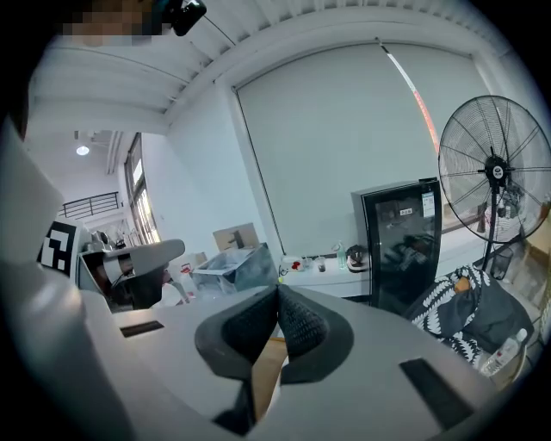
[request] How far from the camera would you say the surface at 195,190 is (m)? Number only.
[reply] 1.41
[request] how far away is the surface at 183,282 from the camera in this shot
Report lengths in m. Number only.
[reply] 1.25
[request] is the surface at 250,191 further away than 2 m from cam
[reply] no
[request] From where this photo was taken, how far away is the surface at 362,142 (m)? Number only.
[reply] 0.90
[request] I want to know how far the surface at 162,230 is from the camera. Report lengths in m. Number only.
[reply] 2.01
